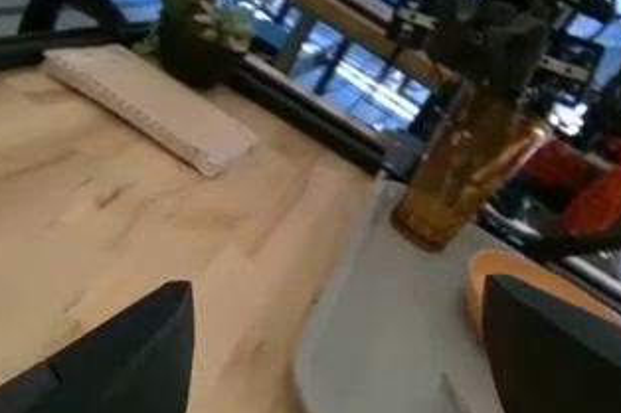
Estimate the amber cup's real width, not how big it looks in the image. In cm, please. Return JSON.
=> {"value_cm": 7.6}
